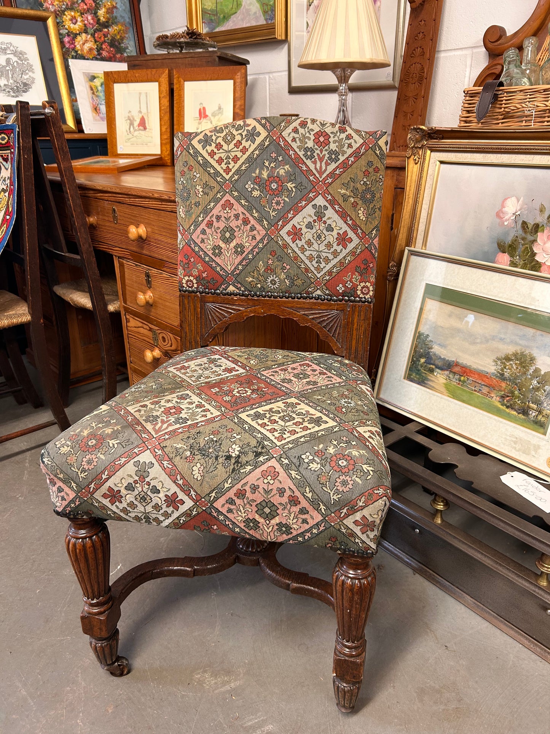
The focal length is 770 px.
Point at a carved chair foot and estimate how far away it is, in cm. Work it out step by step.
Position in the image: (351, 624)
Edge pixels: (345, 713), (356, 555)
Size in the image = √((356 − 345)² + (713 − 555)²) = 158 px
Real size ≈ 29.0 cm
Depth = focal length × real size / size in the image = 770 × 29.0 / 158 = 141.3 cm
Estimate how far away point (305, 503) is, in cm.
134.1
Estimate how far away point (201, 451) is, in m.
1.39
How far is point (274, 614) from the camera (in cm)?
176.3
